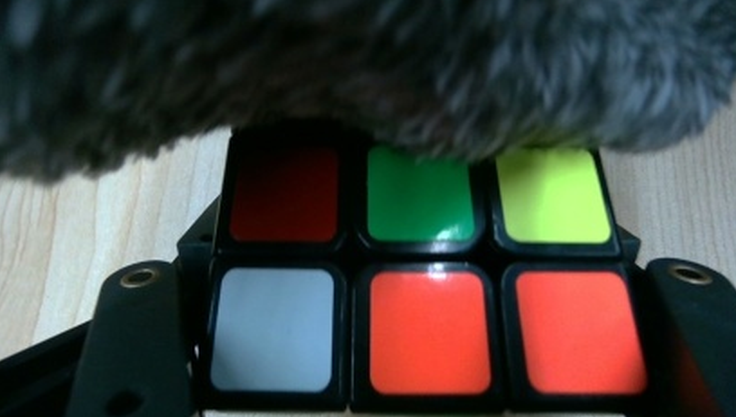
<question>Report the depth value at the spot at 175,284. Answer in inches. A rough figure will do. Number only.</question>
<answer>3</answer>
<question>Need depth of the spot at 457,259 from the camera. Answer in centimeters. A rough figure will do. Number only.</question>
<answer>6</answer>
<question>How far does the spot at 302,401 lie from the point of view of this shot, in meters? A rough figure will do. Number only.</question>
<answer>0.06</answer>
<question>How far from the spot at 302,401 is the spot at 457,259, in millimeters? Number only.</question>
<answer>32</answer>
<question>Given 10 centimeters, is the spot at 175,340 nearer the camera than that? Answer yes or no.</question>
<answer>Yes</answer>
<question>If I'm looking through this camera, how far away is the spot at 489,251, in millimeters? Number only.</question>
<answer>66</answer>
